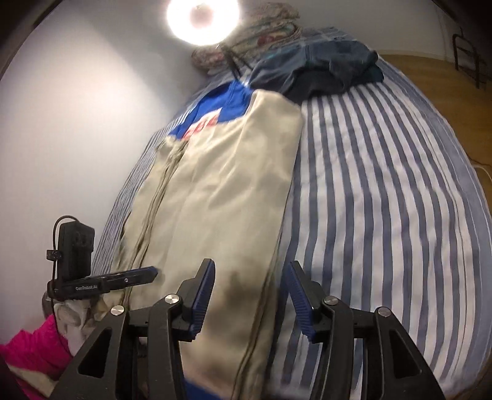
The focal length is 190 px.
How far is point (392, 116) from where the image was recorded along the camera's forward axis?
0.652ft

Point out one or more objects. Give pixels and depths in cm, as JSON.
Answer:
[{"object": "cream jacket", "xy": [215, 191], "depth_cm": 28.6}, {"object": "blue-and-white striped bed", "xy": [384, 191], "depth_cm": 16.8}]

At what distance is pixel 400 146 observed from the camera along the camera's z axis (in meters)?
0.176

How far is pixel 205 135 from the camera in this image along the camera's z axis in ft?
1.383

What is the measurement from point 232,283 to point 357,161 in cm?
20.4

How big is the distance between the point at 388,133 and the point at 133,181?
730 mm

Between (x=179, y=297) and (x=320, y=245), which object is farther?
(x=320, y=245)

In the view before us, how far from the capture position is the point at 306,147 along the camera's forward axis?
0.827 ft

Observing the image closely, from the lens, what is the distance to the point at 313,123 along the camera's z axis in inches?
10.63

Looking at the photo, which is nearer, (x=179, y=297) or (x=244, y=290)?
(x=179, y=297)

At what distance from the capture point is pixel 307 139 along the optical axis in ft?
0.851

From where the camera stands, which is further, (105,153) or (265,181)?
(105,153)

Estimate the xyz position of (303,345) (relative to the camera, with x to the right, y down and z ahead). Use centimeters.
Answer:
(5.2, 12.0, 13.6)

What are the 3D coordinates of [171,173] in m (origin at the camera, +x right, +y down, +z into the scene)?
(-0.169, -0.089, 0.405)

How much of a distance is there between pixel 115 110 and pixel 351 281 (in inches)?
37.99

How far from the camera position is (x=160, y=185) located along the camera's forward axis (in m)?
0.397

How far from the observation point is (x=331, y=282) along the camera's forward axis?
0.155 meters

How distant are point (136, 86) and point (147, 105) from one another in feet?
0.431
